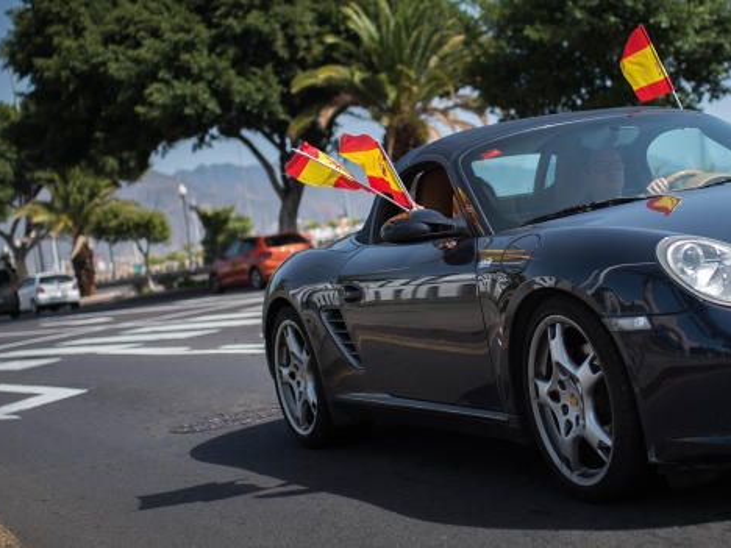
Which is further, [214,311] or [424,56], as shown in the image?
[424,56]

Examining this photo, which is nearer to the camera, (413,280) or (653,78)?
(413,280)

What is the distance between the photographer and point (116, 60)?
3545 centimetres

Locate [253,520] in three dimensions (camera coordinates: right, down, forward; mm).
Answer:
(-408, 904, 4937)

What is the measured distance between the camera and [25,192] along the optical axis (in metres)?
63.1

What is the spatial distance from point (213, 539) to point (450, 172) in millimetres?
1627

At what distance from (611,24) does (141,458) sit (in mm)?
23775

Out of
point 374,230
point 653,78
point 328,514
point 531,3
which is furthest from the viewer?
point 531,3

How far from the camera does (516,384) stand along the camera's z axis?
4.39 meters

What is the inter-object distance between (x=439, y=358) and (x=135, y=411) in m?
4.86

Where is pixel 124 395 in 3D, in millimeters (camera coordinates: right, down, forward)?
(-1857, 940, 10457)

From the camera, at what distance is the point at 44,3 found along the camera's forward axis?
37.8 meters

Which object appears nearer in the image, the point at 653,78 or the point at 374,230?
the point at 374,230

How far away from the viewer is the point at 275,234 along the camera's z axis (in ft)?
110

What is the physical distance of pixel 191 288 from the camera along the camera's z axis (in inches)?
1770

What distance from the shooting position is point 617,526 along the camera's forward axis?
12.7ft

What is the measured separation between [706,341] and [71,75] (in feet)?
113

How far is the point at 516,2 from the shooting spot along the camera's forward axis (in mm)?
30604

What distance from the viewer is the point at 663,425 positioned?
3700 millimetres

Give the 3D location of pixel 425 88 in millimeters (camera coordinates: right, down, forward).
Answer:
(1609, -4961, 35716)

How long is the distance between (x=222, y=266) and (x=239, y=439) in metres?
27.4

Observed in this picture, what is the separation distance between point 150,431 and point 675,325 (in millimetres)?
5037

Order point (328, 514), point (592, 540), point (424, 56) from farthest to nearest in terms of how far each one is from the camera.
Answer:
point (424, 56), point (328, 514), point (592, 540)
